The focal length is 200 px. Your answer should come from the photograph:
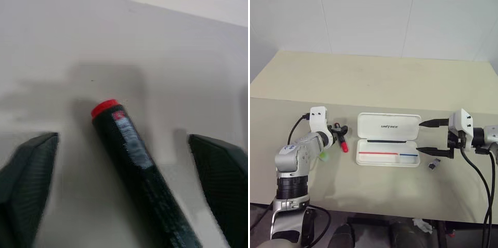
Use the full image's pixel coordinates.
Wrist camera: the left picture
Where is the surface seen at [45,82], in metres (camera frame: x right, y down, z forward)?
(-0.044, -0.023, 0.111)

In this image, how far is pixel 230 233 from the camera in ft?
0.233

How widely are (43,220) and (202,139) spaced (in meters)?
0.076

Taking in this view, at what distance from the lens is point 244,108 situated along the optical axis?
0.480 ft

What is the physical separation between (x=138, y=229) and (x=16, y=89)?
0.309 feet

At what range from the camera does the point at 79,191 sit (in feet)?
0.309

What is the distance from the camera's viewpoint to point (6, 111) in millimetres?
100

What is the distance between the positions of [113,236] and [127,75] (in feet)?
0.292

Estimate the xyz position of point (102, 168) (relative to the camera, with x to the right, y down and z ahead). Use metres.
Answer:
(-0.011, 0.023, 0.103)

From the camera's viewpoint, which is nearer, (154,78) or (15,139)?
(15,139)

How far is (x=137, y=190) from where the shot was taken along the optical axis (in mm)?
92

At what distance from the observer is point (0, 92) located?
0.102 metres

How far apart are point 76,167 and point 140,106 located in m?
0.052

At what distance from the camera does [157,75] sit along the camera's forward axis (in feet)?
0.436

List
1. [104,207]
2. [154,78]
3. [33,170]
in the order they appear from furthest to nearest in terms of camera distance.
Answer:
[154,78], [104,207], [33,170]

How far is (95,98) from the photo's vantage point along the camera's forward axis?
0.116 meters

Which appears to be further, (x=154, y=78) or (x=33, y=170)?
(x=154, y=78)
